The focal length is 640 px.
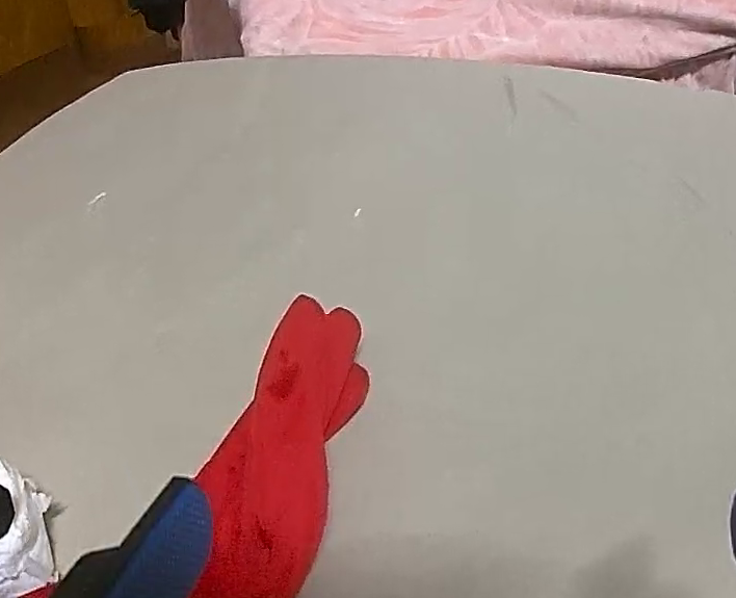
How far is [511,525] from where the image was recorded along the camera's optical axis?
6.27 inches

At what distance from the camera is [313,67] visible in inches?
17.68

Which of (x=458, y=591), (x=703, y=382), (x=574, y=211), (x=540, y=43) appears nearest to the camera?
(x=458, y=591)

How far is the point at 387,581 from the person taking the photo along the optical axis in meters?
0.153

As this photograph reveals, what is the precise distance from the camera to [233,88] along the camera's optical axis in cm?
44.3

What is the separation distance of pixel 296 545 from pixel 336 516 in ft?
0.069

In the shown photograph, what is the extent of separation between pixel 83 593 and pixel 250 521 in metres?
0.084

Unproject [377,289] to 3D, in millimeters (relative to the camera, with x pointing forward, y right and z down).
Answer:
(244, 4, -4)

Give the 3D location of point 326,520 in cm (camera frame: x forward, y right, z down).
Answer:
(17.1, -1.3, 6.1)

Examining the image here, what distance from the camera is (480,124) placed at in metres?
0.338

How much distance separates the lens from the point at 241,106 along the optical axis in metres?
0.413

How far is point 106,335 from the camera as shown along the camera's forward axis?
25.2cm

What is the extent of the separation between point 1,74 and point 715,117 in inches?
144.74

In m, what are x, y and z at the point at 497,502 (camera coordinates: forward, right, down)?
(0.165, 0.034, 0.056)

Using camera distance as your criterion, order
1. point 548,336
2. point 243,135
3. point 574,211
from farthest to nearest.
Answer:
1. point 243,135
2. point 574,211
3. point 548,336

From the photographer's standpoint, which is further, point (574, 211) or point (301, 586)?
point (574, 211)

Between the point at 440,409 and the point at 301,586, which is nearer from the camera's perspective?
the point at 301,586

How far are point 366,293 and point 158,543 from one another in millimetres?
161

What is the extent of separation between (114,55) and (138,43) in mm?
141

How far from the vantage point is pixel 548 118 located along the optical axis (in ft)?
1.098

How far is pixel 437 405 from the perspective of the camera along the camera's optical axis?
0.196 metres

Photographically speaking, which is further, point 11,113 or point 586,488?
point 11,113

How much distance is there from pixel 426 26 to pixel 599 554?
0.552 m
